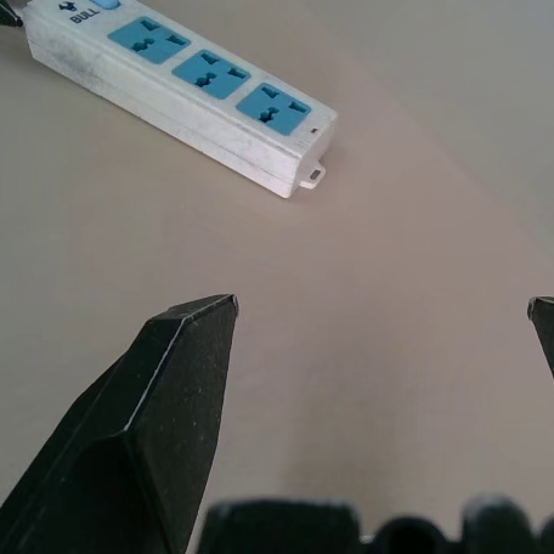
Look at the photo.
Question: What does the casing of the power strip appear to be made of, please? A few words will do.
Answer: White plastic

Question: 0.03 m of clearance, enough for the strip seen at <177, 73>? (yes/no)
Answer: no

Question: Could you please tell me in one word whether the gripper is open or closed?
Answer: Open

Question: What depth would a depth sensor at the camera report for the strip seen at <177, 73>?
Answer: 0.254 m

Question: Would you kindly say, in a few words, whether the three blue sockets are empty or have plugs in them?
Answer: Empty, nothing plugged in

